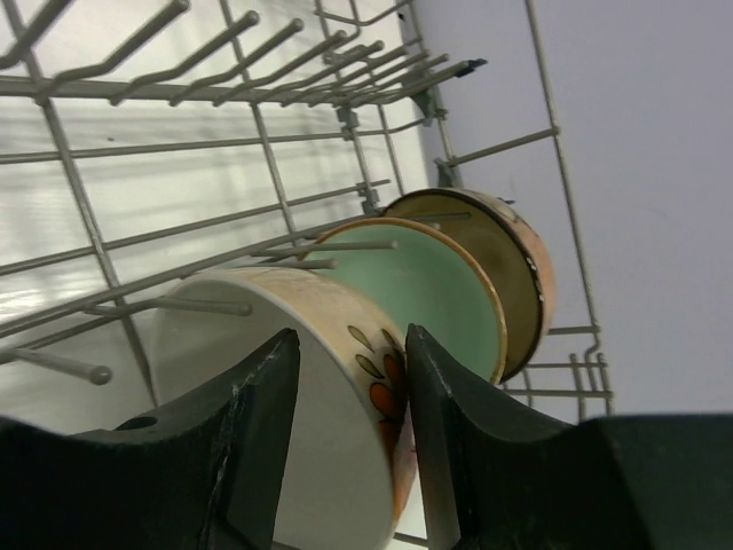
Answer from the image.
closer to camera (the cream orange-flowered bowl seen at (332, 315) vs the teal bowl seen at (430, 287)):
cream orange-flowered bowl
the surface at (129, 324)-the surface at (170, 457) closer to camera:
surface at (170, 457)
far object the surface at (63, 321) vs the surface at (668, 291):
surface at (668, 291)
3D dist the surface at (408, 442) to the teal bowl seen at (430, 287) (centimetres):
11.3
